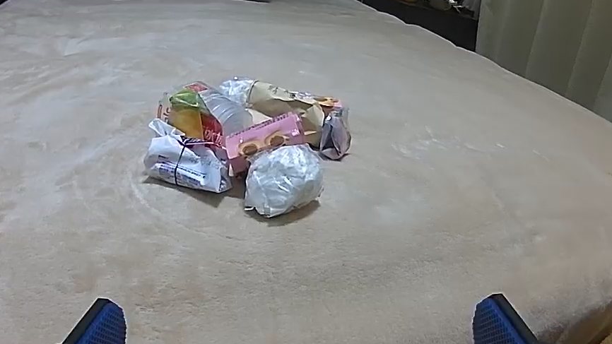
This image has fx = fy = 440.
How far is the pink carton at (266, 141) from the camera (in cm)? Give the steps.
True size ~ 6.3 cm
Opposite edges: (228, 157), (301, 127)
Apparent size = sqrt((301 - 228)**2 + (157 - 127)**2) = 79 px
Depth = focal length * true size / apparent size = 440 * 6.3 / 79 = 35.1 cm
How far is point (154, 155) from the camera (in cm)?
34.4
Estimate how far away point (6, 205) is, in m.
0.278
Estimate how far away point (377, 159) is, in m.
0.445
